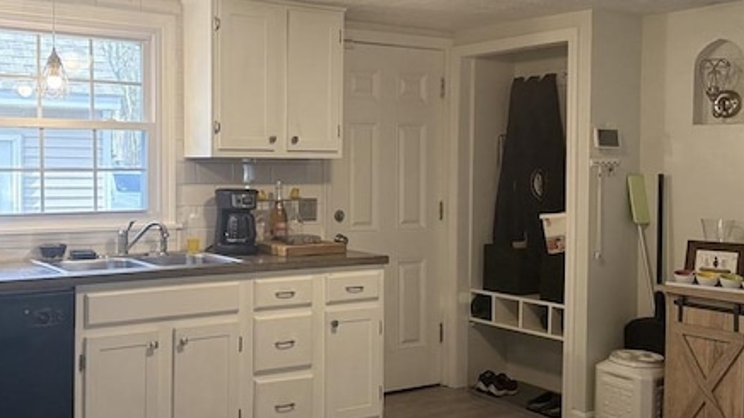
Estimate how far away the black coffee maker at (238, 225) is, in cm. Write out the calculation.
Endpoints: (236, 188), (234, 254)
True span ≈ 33.6 cm
Apparent span = √((236 - 234)² + (254 - 188)²) = 66 px
Focal length ≈ 820 px
Distance from the camera = focal length × true span / apparent span = 820 × 33.6 / 66 = 417.5 cm
